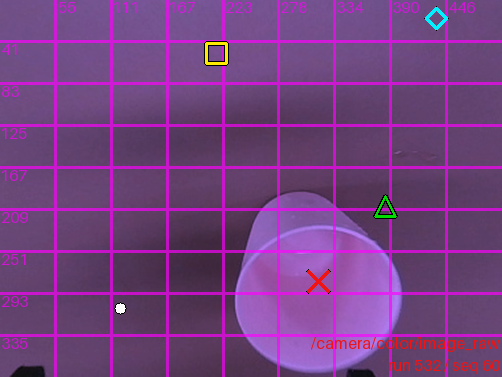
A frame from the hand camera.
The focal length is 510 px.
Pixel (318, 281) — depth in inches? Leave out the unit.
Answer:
12.2
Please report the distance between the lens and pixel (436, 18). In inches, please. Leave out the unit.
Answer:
11.1
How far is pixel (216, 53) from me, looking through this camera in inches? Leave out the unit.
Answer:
11.1
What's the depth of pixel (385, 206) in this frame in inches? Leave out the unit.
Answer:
12.4
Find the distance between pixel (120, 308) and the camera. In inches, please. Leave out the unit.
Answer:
12.8
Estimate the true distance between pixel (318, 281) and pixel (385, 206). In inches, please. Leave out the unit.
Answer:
2.4
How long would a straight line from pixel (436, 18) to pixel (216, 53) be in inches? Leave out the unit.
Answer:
4.8
